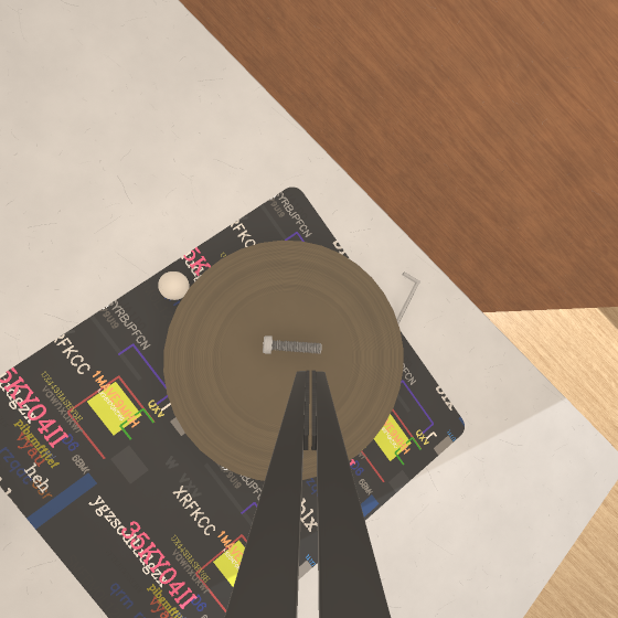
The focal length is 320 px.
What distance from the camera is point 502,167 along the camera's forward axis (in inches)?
22.75

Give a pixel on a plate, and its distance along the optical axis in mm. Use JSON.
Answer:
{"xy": [256, 384], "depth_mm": 342}

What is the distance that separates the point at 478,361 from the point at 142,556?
42.5 centimetres

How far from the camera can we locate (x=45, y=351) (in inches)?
12.42

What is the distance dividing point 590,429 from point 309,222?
44.7 centimetres

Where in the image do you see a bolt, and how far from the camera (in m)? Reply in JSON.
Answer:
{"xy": [289, 345], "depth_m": 0.336}

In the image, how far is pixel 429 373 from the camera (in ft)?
1.240

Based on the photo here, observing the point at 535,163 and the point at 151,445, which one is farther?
the point at 535,163

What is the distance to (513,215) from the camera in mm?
641

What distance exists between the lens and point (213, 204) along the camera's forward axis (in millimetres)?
348

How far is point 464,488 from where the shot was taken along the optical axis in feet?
1.245

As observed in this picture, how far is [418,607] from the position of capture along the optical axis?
36.5 cm

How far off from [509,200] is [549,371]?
0.899 metres

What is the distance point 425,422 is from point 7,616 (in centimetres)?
45.9

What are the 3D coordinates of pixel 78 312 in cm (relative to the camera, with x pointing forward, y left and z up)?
(32.2, 23.4, -0.4)

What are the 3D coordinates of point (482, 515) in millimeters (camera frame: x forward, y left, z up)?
(382, -209, -249)

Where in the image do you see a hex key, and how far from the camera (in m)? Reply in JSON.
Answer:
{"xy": [409, 296], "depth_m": 0.374}

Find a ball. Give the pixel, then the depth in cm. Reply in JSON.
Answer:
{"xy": [173, 285], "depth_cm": 31.0}

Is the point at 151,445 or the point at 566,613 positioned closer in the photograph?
the point at 151,445

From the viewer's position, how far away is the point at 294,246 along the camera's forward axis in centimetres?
33.9
